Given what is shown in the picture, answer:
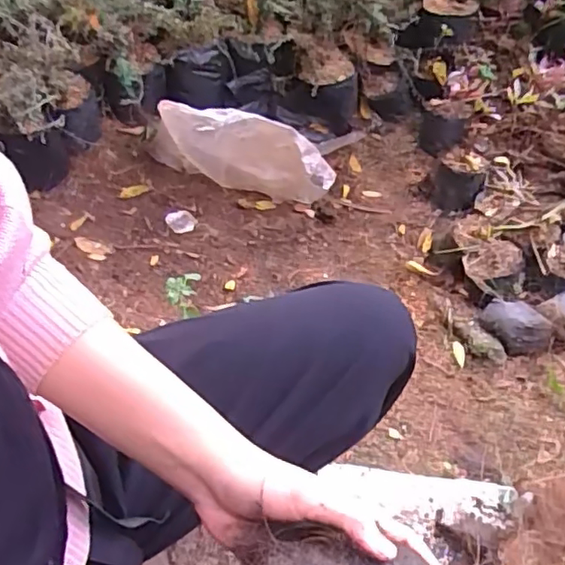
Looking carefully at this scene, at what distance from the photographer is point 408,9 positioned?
63.33 inches

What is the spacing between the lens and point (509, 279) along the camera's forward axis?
1208mm

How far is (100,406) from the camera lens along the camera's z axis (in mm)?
371

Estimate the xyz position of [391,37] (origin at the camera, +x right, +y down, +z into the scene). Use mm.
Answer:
(281, -634, 1562)

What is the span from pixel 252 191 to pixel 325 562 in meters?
1.254

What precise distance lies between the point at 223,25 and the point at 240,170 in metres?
0.393

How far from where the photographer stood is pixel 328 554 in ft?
1.009

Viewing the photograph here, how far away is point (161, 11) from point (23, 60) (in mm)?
402

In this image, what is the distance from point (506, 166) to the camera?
141.4cm

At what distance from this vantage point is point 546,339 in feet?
3.725

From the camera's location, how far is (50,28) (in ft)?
4.120

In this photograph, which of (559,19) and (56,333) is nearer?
(56,333)

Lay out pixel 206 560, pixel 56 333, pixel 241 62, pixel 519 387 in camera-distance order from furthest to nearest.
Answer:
pixel 241 62 > pixel 519 387 > pixel 206 560 > pixel 56 333

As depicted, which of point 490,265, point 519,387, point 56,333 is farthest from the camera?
point 490,265

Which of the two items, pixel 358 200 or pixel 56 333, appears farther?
pixel 358 200

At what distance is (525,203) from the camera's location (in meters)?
1.296

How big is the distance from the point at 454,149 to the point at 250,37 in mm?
600

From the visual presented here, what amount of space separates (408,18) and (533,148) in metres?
0.486

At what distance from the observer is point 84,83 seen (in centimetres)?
140.4

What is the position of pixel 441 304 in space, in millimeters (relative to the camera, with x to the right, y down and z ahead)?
(336, 47, 1272)

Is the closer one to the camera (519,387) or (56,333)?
(56,333)

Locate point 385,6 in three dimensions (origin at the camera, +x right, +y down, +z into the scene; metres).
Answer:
(0.257, -0.692, 1.509)

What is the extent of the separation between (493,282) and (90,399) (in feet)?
3.257
